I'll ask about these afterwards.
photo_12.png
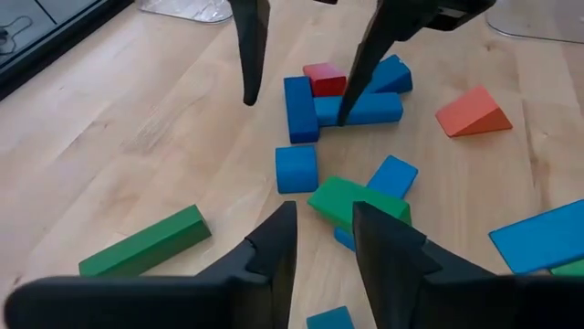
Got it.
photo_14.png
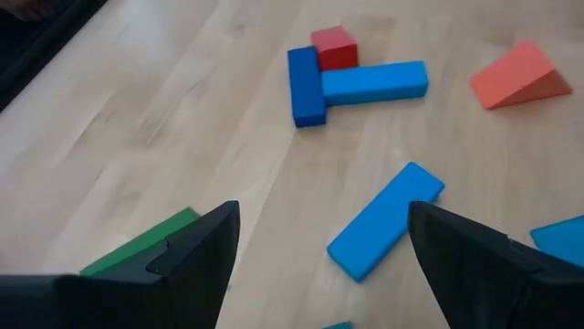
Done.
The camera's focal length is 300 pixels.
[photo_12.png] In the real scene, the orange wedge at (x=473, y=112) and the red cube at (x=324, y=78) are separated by 127 millimetres, point to point.
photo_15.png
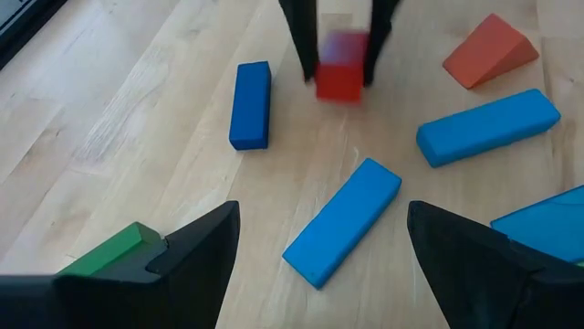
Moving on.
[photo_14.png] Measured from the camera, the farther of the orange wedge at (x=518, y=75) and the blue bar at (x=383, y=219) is the orange wedge.
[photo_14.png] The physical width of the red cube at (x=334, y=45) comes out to 30 millimetres.
